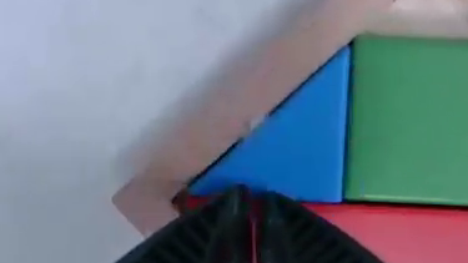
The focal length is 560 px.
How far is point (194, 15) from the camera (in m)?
0.123
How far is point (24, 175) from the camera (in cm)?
13.0
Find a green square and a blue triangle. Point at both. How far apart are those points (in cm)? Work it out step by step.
Green square: at (432, 136), depth: about 11.6 cm
Blue triangle: at (293, 155), depth: about 11.8 cm
Difference in the image plane: about 2.9 cm
Depth difference = 11.8 - 11.6 = 0.2 cm
Straight-line distance = sqrt(difference in the image plane^2 + depth difference^2) = sqrt(2.9^2 + 0.2^2) = 2.9 cm
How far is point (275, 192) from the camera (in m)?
0.120
